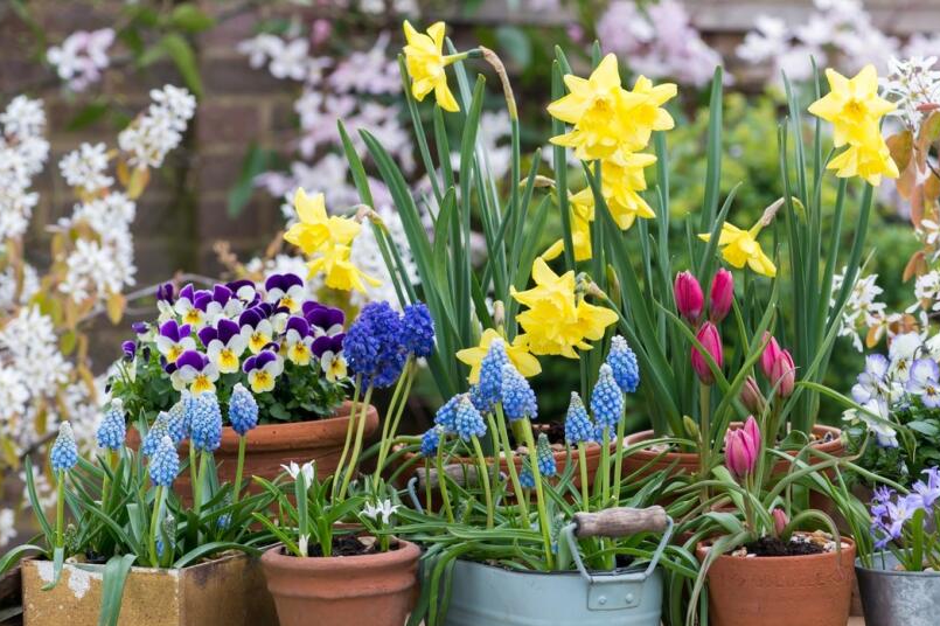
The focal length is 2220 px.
> The bucket handle located at x=619, y=528 is less than 0.7m from camera, true?
nope
> What's the as-the-crow-flies distance from the bucket handle located at x=619, y=528 to the terracotta pot located at x=274, y=447, in metres? No need to be exact. Just the number.
0.3
> distance camera the terracotta pot located at x=274, y=447
Measure in metres. No need to be exact. Just the number.
1.8
